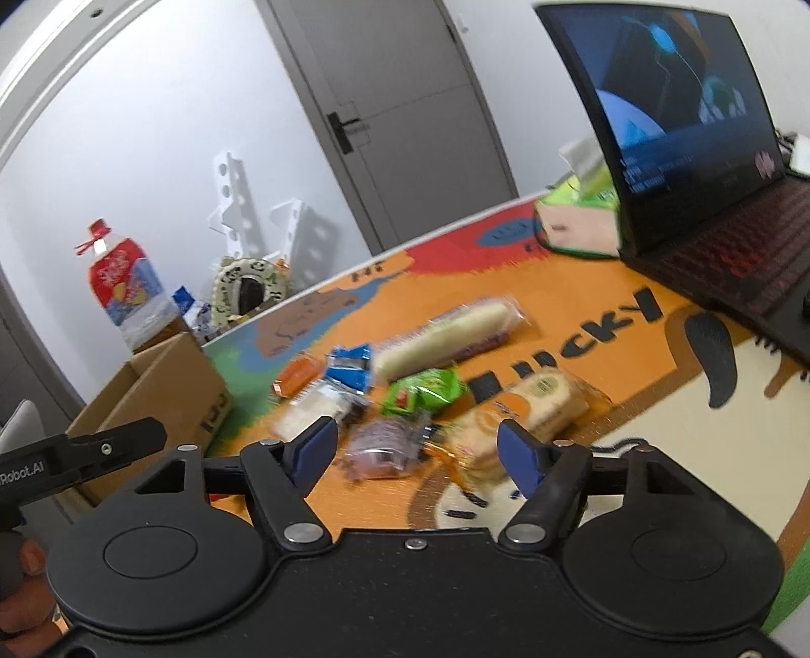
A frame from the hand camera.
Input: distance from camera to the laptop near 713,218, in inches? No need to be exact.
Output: The depth is 11 in.
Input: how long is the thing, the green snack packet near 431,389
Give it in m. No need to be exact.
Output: It measures roughly 0.06 m.
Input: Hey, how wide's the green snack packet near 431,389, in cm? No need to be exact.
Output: I'd estimate 3 cm.
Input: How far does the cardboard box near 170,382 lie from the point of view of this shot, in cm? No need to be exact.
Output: Approximately 30 cm.
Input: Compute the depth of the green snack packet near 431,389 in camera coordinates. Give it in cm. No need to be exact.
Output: 25 cm, roughly.
